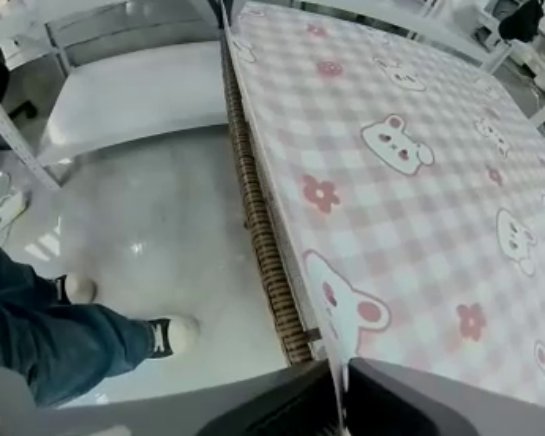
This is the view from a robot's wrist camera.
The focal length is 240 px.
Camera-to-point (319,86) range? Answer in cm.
Around 25.8cm
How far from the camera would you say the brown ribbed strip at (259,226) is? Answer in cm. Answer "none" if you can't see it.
Around 17.4cm
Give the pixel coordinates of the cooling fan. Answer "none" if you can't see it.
none
